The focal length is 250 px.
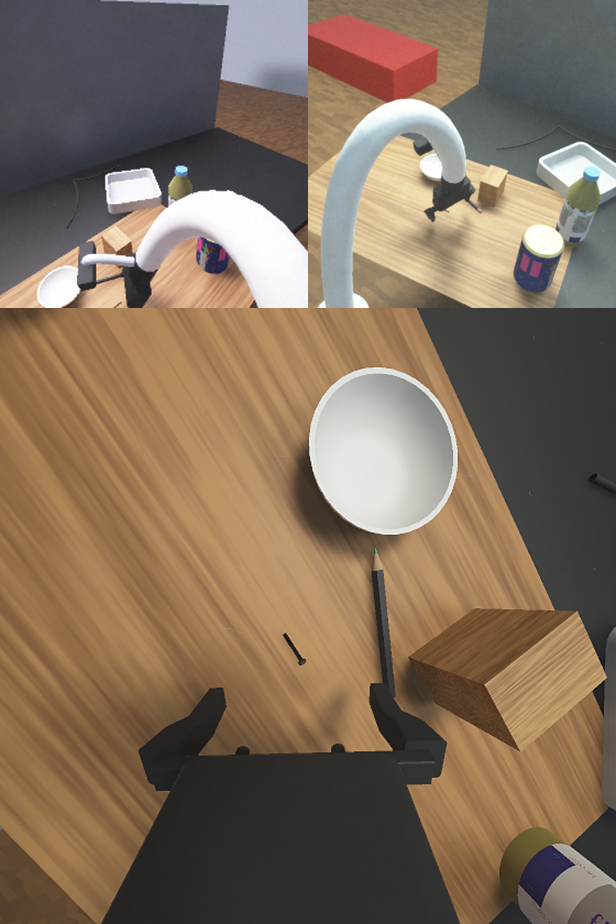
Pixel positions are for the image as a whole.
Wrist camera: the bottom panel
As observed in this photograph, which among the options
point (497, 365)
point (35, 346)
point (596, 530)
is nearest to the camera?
point (35, 346)

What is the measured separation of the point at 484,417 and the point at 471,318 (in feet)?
0.22

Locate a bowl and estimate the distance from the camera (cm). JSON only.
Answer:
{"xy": [382, 451], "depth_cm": 16.5}

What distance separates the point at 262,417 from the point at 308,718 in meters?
0.19

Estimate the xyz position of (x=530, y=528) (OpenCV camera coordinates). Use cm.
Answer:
(17.1, -6.7, 19.6)

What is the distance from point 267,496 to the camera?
6.16 inches

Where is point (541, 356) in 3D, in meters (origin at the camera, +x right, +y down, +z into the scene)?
(0.174, -0.194, 0.190)

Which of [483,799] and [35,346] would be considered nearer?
[35,346]

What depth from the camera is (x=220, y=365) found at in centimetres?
14.8

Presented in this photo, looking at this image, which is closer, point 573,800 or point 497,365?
point 497,365

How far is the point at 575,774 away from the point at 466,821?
109 millimetres

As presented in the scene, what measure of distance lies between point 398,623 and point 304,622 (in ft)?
0.22

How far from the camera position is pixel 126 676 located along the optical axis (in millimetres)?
146

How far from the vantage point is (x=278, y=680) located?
6.44 inches

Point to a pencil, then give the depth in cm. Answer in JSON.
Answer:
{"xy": [382, 625], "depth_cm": 16.7}

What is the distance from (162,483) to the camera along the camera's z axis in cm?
14.5

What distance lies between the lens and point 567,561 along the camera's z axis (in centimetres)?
20.4

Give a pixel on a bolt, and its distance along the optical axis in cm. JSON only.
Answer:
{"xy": [295, 651], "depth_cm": 16.1}

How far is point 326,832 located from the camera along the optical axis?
0.06 m

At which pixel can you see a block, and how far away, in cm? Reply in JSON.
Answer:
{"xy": [511, 670], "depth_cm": 12.2}

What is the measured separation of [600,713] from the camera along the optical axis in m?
0.22
